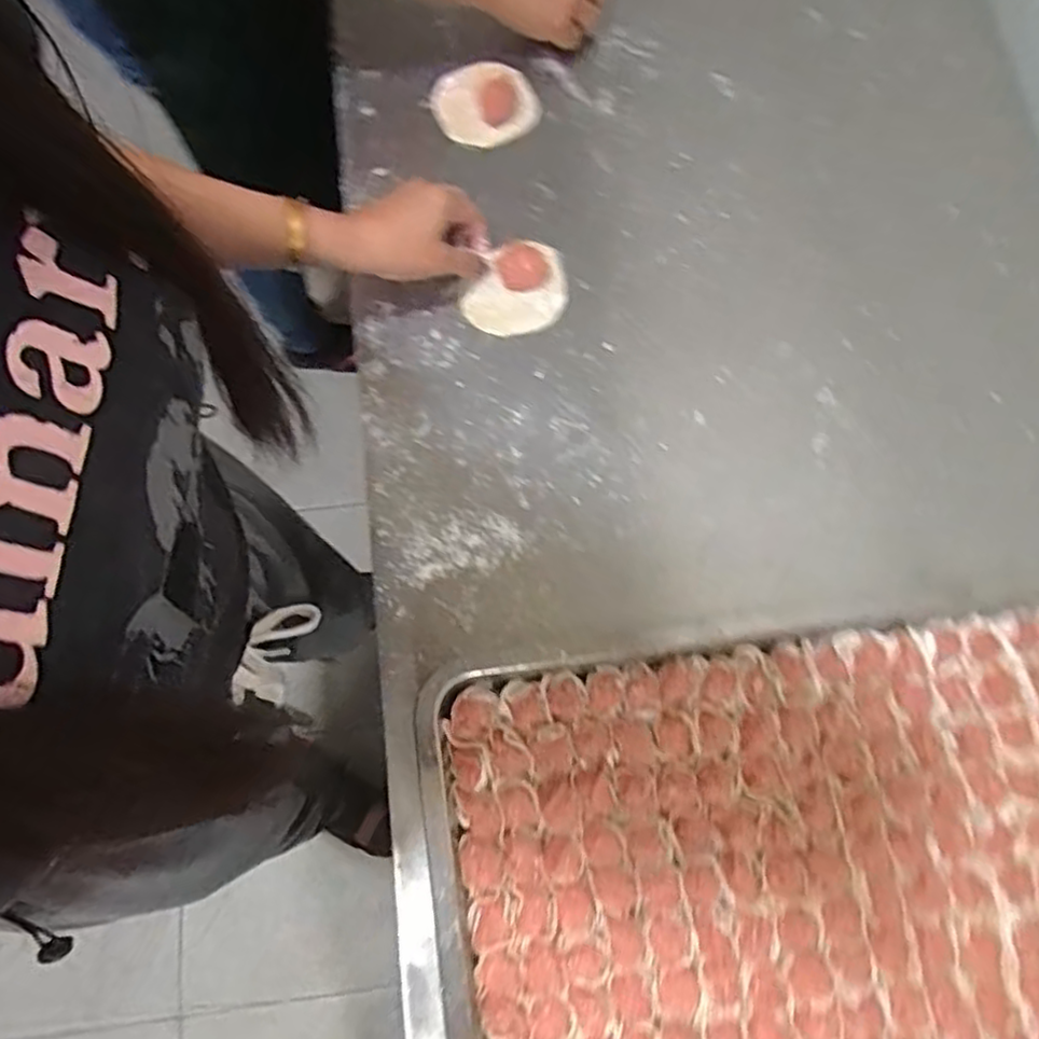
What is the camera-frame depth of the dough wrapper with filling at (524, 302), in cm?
58.7
